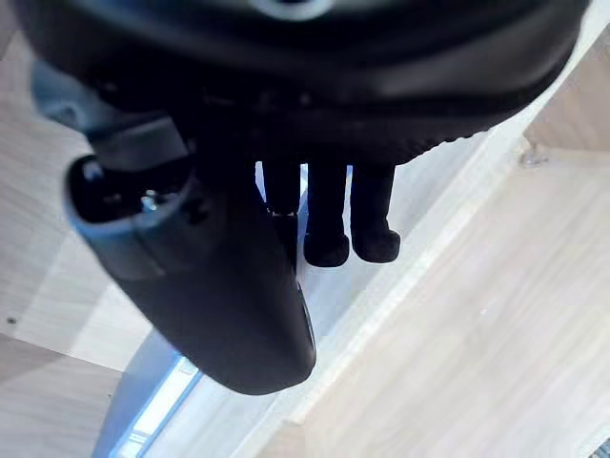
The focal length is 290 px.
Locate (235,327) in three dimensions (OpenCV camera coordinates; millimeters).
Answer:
(-17, 22, 65)

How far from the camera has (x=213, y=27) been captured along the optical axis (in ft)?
0.124

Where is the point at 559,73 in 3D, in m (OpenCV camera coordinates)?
(0.050, -0.031, 0.057)

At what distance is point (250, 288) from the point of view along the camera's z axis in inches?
2.38

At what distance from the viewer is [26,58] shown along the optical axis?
37.0cm

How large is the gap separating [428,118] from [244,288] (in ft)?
0.163

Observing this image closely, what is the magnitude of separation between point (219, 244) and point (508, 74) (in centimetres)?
5.9

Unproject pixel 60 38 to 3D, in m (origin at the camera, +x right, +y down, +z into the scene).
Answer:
(-0.034, -0.026, 0.038)

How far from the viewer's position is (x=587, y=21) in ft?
0.517

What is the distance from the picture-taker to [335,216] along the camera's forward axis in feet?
0.426

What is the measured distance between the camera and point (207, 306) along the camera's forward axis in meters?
0.058

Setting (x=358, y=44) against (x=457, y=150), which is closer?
(x=358, y=44)

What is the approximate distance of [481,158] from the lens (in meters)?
0.179

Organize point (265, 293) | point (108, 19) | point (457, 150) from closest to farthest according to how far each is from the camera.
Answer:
point (108, 19), point (265, 293), point (457, 150)

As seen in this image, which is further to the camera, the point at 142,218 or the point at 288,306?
the point at 288,306

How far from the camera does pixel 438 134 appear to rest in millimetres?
62

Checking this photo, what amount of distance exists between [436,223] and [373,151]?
14.2 centimetres

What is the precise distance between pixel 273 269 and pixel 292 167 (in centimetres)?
6.8

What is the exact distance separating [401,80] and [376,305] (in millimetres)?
178

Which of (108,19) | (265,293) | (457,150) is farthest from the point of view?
(457,150)

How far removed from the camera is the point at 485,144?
6.88 inches

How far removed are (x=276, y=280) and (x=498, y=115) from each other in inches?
2.30
